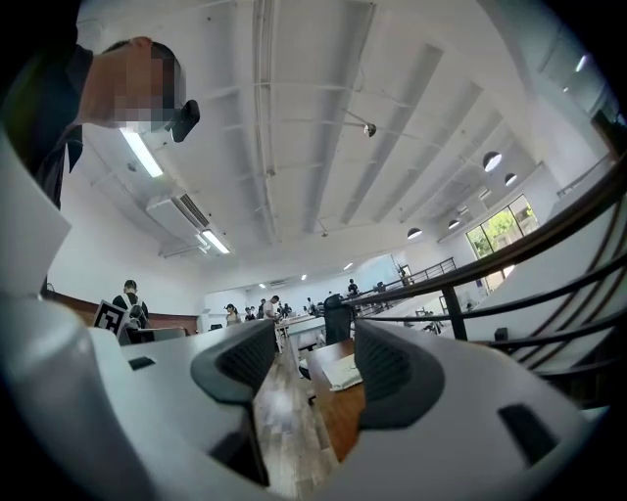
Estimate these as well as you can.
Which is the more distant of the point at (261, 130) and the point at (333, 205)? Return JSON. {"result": "point at (333, 205)"}
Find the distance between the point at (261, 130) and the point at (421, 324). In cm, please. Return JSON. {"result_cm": 638}
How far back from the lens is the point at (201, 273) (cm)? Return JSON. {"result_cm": 415}
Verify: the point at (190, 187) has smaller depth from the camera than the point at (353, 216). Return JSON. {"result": true}
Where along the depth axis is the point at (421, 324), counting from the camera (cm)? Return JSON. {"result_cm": 391}
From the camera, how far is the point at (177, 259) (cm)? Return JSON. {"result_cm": 318}
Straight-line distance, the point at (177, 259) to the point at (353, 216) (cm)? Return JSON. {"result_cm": 548}
